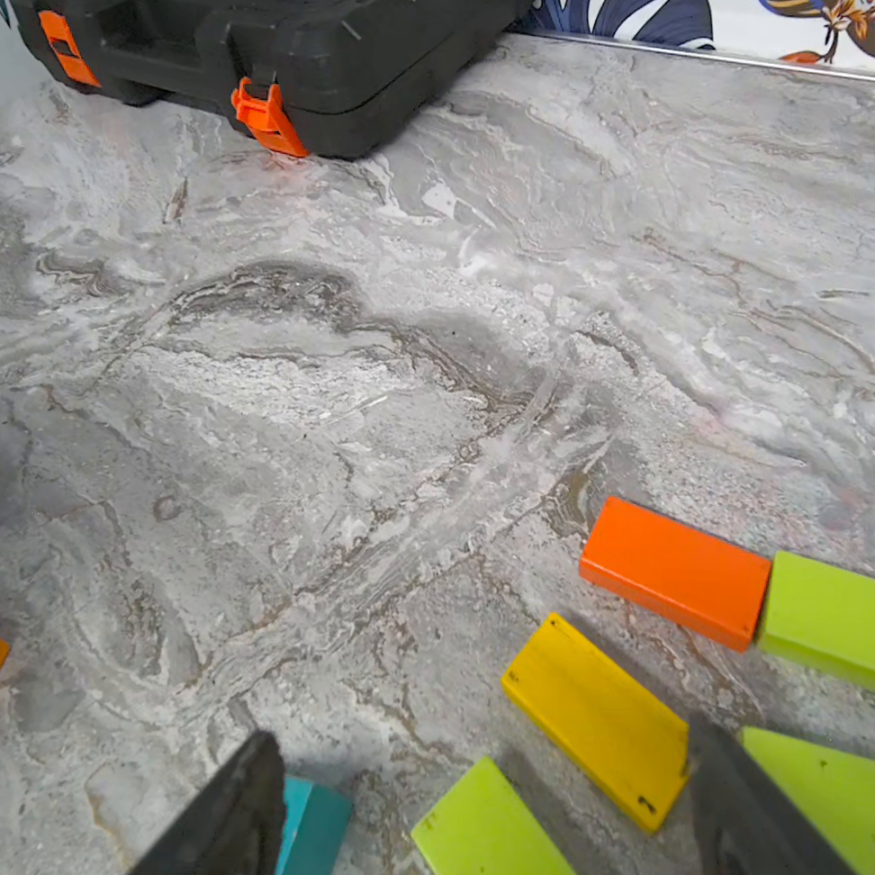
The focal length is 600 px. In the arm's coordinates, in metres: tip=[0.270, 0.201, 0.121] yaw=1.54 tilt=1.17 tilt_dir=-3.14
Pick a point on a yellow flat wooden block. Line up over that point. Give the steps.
Yellow flat wooden block: at (597, 719)
Going straight down, the gripper lands at: (525, 858)
Gap right in the image ≈ 0.024 m
Gap up in the image ≈ 0.033 m
Image right, in the arm's axes = (cos(yaw), sin(yaw)) = (cos(1.54), sin(1.54)) = (0.031, 1.000)
Image up, in the arm's axes = (-sin(yaw), cos(yaw)) = (-1.000, 0.031)
Move = gap right · image right + gap up · image up = 0.024 · (0.031, 1.000) + 0.033 · (-1.000, 0.031) = (-0.032, 0.025) m
Goal = tip + move = (0.270, 0.201) + (-0.032, 0.025) = (0.238, 0.226) m
Distance to move = √((-0.032)² + 0.025²) = 0.041 m
Lined up before moving (within 0.02 m)? 0.041 ≥ 0.02, so no
